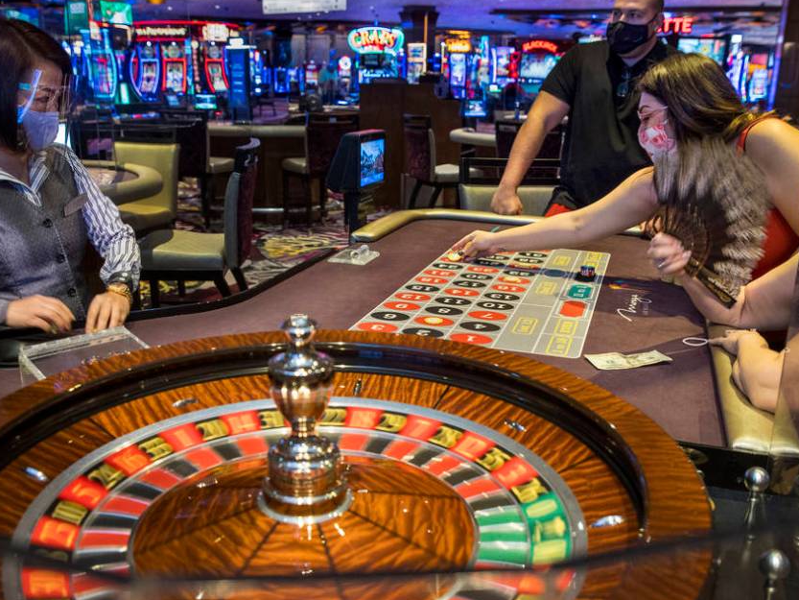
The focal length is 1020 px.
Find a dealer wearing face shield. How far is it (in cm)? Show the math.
Position in the image: (5, 204)
Edges: (3, 324), (11, 19)
Size in the image = sqrt((11 - 3)^2 + (324 - 19)^2) = 305 px
Physical size: about 67.5 cm
Distance = focal length * physical size / size in the image = 1020 * 67.5 / 305 = 225.7 cm
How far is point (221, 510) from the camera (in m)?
1.283
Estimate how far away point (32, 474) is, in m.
1.344
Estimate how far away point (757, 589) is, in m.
0.978
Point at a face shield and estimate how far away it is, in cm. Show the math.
Position in the image: (42, 109)
Edges: (34, 152), (41, 70)
Size in the image = sqrt((41 - 34)^2 + (152 - 70)^2) = 82 px
Physical size: about 17.9 cm
Distance = focal length * physical size / size in the image = 1020 * 17.9 / 82 = 222.7 cm
